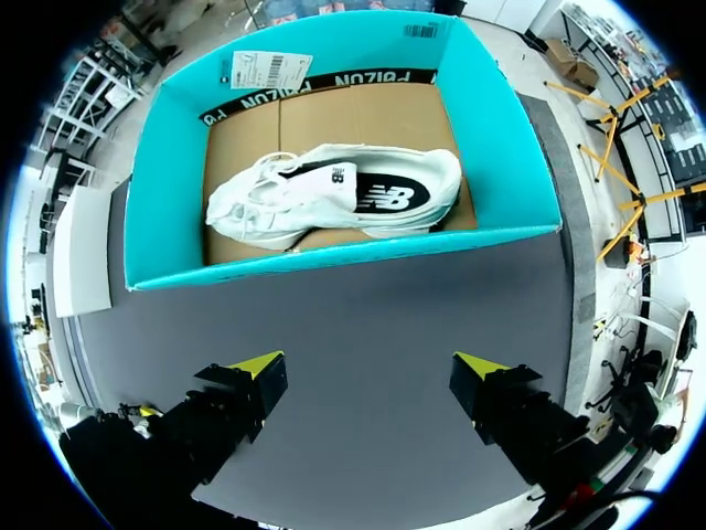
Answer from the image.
Distance of the teal shoebox at pixel <502, 144> relative to the spot at <286, 191>?
A) 383 mm B) 670 mm C) 218 mm
Answer: C
What depth does the camera see the teal shoebox at pixel <502, 144> at?
A) 180 mm B) 283 mm C) 114 mm D) 444 mm
Answer: A
Estimate the camera's range to the spot at <387, 446>.
A) 172 mm B) 102 mm C) 291 mm
Answer: C
Checking: how far is the spot at <265, 362> from my camera right now?
A) 310 mm B) 166 mm C) 89 mm
Answer: C
